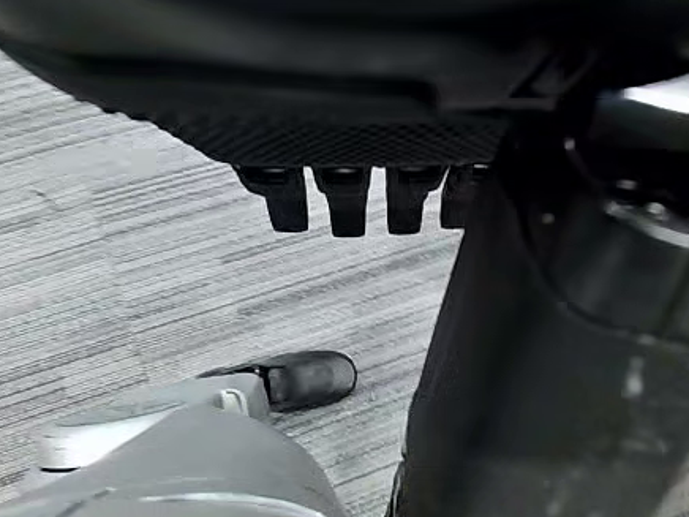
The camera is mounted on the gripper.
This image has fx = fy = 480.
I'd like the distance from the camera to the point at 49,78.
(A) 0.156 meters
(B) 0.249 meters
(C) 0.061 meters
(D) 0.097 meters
C
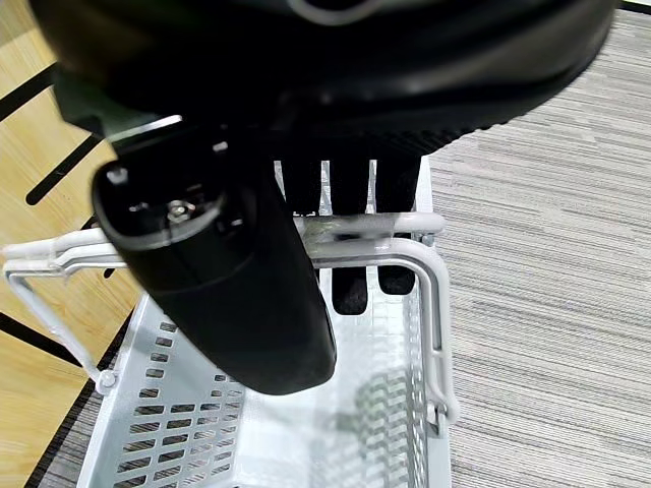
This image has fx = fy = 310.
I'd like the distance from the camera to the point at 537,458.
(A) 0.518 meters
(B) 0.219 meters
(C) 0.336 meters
A
